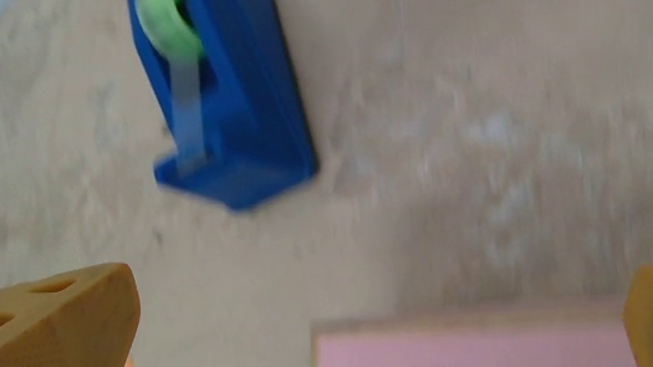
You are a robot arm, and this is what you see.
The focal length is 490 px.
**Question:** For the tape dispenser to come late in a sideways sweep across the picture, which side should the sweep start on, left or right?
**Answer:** Right.

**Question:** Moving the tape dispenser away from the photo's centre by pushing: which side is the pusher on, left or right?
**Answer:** Right.

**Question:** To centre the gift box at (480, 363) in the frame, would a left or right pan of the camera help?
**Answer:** Right.

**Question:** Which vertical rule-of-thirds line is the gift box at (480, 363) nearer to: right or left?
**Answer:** Right.

